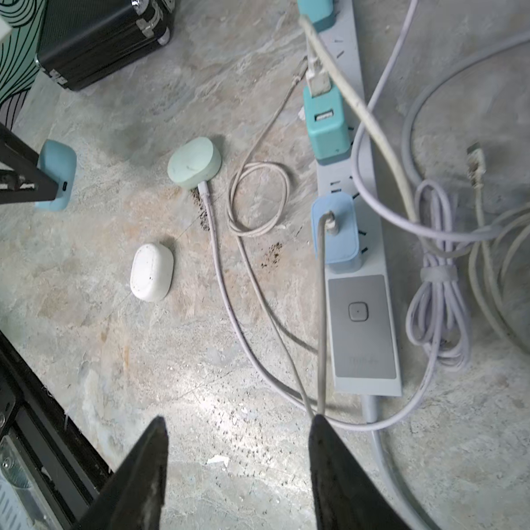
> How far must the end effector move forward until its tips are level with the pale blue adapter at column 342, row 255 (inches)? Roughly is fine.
roughly 4 inches
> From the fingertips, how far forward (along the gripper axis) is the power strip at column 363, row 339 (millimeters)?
roughly 101 millimeters
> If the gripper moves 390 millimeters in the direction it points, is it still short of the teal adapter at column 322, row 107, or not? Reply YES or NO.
NO
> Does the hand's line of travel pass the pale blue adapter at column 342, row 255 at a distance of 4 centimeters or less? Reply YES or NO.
NO
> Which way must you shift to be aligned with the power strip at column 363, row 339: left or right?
right
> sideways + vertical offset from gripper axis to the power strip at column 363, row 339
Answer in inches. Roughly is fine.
4 inches to the right, 2 inches down
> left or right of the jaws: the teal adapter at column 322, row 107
right
